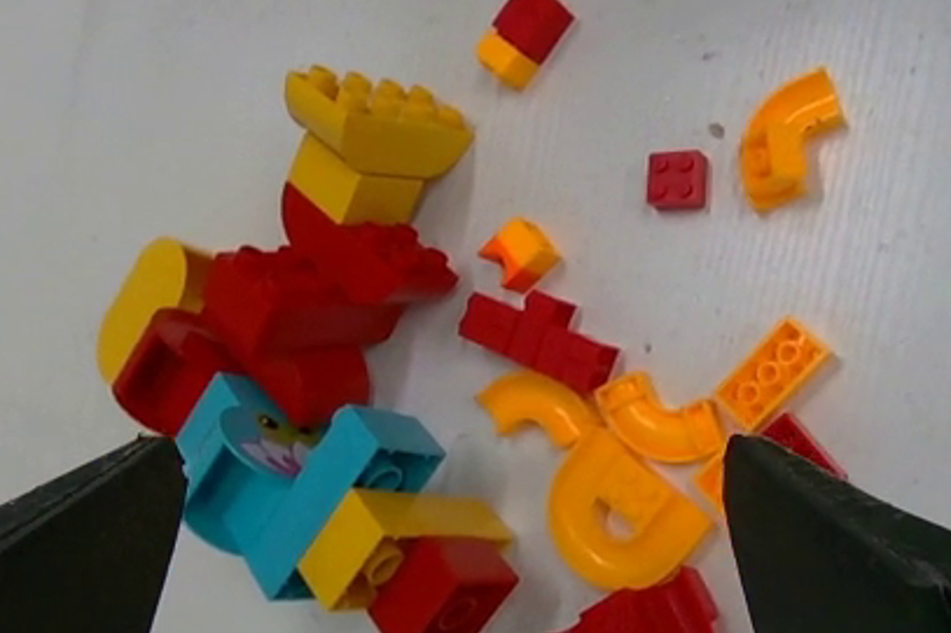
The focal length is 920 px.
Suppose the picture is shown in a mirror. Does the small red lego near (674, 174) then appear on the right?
No.
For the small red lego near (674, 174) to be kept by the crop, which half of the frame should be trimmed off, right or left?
Left.
